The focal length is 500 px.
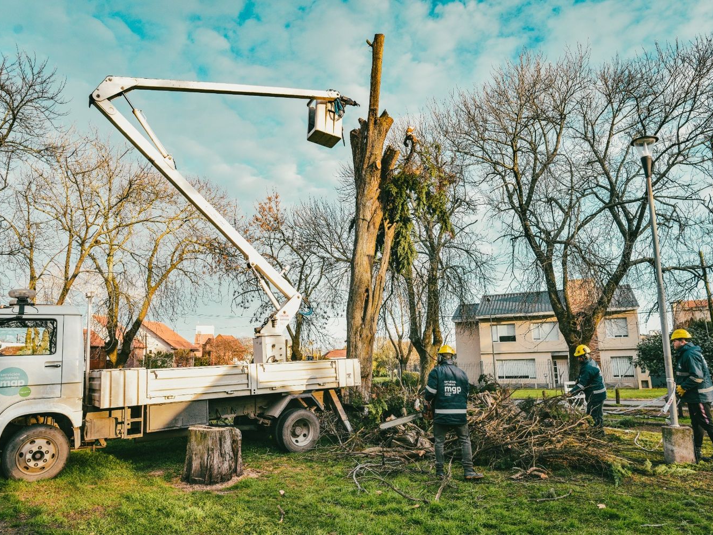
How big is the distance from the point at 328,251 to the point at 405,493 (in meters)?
17.0

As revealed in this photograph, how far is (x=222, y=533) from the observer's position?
487 centimetres

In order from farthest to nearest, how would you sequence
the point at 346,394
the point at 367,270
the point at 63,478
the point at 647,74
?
1. the point at 647,74
2. the point at 367,270
3. the point at 346,394
4. the point at 63,478

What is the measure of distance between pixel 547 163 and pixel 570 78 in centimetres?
278

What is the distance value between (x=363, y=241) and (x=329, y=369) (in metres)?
3.99

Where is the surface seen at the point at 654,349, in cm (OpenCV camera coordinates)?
(1305, 357, 2223)

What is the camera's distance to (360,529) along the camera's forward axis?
4971 mm

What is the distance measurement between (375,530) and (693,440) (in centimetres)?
533

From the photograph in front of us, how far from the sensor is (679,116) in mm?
15653

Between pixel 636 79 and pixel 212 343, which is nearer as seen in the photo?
pixel 636 79

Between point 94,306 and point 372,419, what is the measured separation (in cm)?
1396

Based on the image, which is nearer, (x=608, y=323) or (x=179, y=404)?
(x=179, y=404)

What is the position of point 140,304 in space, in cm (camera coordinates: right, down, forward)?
(-850, 146, 1942)

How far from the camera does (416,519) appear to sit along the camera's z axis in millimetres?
5210

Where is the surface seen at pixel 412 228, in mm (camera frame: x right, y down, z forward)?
(1517, -1066, 13600)

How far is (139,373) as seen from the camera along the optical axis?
7.37 meters

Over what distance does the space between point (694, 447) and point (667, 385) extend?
36.1 inches

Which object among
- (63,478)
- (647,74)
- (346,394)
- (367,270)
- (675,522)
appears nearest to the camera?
(675,522)

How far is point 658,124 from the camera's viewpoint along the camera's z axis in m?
16.0

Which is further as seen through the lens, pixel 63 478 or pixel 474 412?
pixel 474 412

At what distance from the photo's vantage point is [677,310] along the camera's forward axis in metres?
15.7

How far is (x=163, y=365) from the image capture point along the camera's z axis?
2206 cm

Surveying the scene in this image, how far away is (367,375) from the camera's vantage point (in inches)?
467
